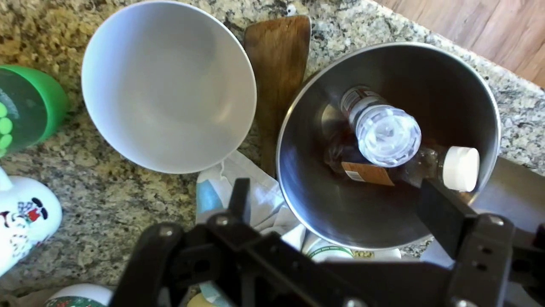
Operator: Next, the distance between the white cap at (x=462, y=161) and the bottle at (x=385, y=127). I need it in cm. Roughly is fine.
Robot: 8 cm
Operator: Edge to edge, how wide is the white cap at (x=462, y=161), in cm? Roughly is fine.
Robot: 3 cm
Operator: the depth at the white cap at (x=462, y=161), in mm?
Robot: 272 mm
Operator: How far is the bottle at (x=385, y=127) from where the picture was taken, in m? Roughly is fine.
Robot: 0.27 m
